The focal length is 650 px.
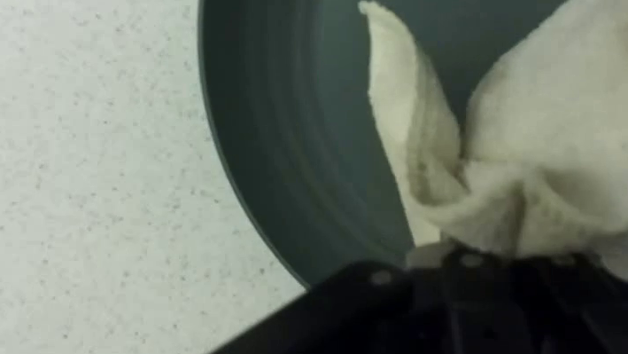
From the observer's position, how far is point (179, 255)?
30.8 centimetres

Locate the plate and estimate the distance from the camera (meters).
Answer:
(282, 49), 0.264 meters

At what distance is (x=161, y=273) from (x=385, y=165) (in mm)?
120

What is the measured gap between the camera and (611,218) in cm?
12.8

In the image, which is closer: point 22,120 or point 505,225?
point 505,225

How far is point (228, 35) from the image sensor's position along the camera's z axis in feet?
0.813

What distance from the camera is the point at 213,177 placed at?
294 mm

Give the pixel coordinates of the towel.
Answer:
[601,112]

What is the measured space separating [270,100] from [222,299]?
0.102m

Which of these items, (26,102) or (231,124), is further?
(26,102)

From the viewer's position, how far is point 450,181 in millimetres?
153

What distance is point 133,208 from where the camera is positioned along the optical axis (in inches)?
12.03

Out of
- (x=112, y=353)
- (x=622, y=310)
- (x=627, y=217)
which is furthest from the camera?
(x=112, y=353)

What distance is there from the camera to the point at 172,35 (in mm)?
279

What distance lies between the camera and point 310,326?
0.107 m

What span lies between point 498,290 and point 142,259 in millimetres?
227

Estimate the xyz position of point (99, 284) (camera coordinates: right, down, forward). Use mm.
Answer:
(-102, 51, 320)

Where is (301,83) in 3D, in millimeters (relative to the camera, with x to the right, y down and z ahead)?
(-5, -39, 268)

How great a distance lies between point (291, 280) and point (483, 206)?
17.1 centimetres
